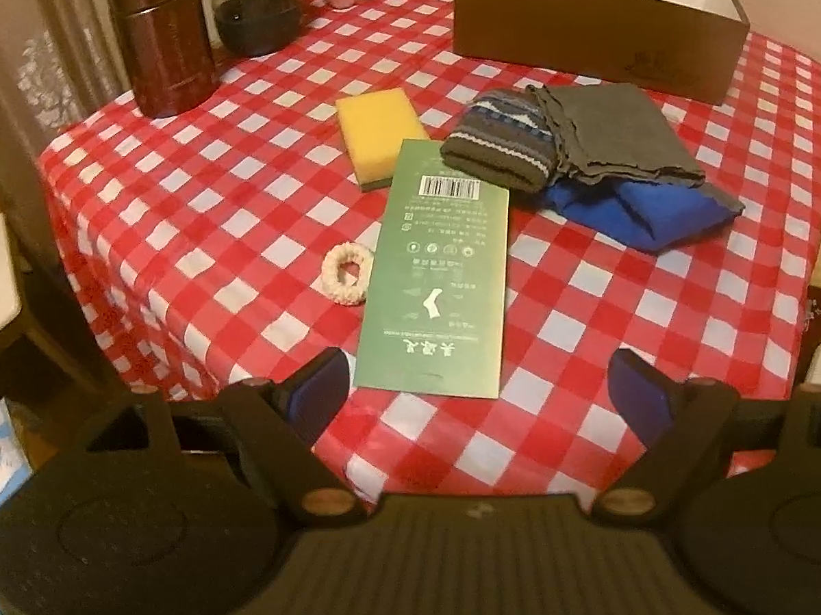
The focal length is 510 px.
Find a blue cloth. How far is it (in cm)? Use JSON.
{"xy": [650, 217], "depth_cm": 38.0}
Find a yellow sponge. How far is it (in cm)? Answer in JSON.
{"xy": [376, 121], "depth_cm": 45.5}
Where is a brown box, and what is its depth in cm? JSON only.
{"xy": [616, 10], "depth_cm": 50.4}
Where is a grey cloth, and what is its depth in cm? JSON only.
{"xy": [609, 127], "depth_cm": 44.5}
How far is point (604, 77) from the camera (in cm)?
57.4
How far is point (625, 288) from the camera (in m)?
0.377
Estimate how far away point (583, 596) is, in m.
0.044
